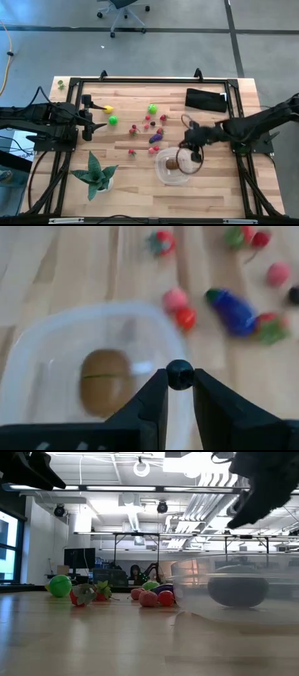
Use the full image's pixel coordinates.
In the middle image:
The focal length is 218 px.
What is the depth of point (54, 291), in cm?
30.7
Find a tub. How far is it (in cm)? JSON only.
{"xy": [44, 354], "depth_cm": 26.6}
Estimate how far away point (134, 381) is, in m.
0.24
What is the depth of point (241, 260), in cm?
30.1
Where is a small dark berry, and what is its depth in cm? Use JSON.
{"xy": [179, 373], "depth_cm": 12.1}
